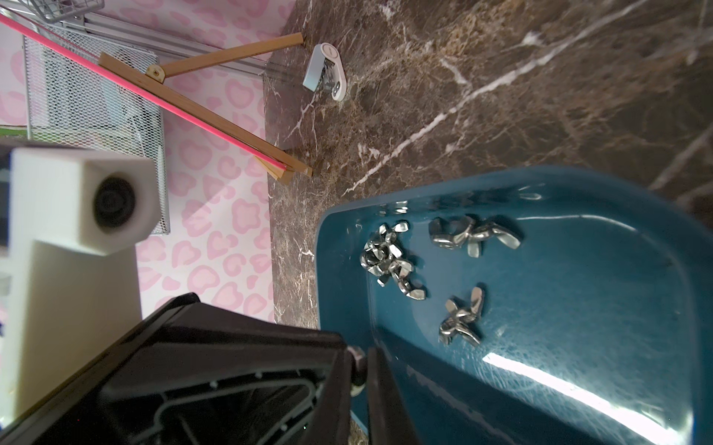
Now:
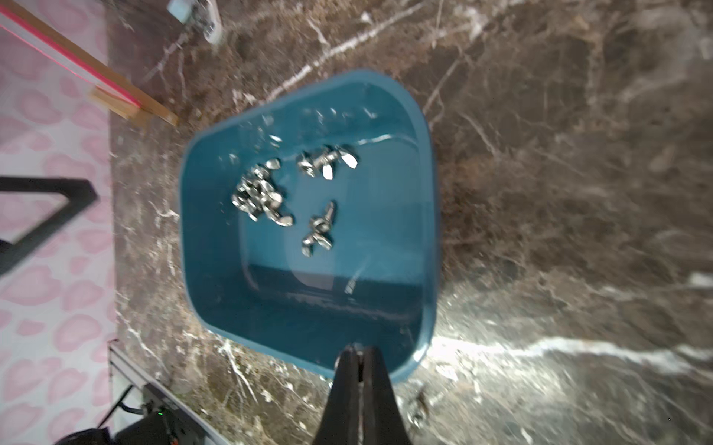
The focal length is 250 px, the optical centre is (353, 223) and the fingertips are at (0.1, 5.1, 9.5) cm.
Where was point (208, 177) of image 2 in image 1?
[338, 243]
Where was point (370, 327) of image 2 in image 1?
out of view
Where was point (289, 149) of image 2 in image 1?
[420, 214]
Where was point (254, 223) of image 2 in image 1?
[382, 288]
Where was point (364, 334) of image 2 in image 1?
out of view
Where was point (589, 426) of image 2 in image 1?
out of view
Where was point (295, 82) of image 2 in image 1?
[424, 133]
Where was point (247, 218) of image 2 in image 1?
[375, 281]
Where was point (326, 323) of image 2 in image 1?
[466, 436]
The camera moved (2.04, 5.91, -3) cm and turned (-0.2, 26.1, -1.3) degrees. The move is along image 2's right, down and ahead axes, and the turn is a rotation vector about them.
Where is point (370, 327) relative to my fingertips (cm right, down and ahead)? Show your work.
In image 1: out of view, so can't triangulate
Depth ≈ 19.6 cm
Right of the camera ≈ 1.3 cm
Down from the camera ≈ 7.6 cm
From the fingertips = (right, down, depth) − fingertips = (1.3, 7.6, 19.6) − (0.1, 5.1, 9.5) = (1.2, 2.5, 10.1) cm
If I closed now, would that point be between the fingertips? no
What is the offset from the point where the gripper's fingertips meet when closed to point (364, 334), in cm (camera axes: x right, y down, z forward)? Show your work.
In image 1: out of view, so can't triangulate
Depth ≈ 18.9 cm
Right of the camera ≈ 0.8 cm
Down from the camera ≈ 7.8 cm
From the fingertips = (right, down, depth) − fingertips = (0.8, 7.8, 18.9) − (0.1, 5.1, 9.5) = (0.7, 2.7, 9.4) cm
If I closed now, would that point be between the fingertips? no
